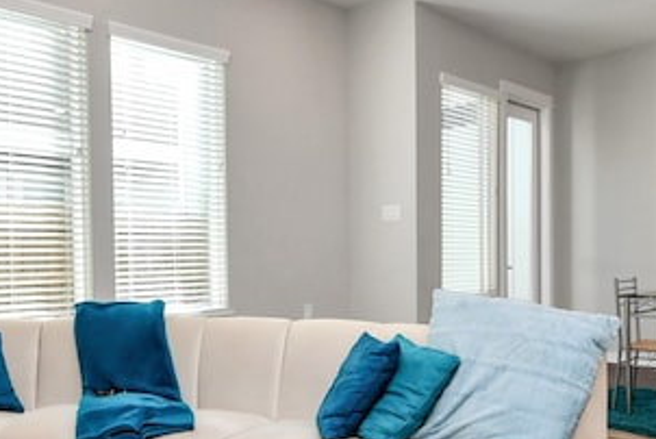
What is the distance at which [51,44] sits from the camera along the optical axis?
3694 mm

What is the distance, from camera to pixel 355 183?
548 cm

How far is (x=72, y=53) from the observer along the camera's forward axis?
3787 millimetres

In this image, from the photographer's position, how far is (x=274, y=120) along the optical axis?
195 inches

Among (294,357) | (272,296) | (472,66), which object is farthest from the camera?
(472,66)

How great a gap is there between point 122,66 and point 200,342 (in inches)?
76.2

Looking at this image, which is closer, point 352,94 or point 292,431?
point 292,431

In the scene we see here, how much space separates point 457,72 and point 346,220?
4.71ft

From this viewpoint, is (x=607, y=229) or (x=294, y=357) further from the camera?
(x=607, y=229)

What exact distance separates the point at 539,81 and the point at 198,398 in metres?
5.07

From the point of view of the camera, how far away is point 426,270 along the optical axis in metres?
5.22

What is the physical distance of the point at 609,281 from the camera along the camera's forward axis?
22.4 ft

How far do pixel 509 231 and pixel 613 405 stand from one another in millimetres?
2102

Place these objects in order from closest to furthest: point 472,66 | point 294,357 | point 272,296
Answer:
point 294,357 → point 272,296 → point 472,66

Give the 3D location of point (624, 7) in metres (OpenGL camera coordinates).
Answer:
(2.19, 1.58, -5.71)

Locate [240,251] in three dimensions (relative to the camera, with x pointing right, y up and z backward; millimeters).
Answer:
(-605, -214, -4637)

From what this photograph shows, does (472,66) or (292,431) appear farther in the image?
(472,66)

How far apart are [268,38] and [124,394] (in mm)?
3055

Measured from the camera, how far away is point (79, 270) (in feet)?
12.3

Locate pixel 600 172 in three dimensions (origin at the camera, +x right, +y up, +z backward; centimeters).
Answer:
(248, 41, -691)

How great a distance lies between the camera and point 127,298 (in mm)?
3956

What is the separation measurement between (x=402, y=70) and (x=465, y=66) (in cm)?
75

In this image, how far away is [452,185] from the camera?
568 cm
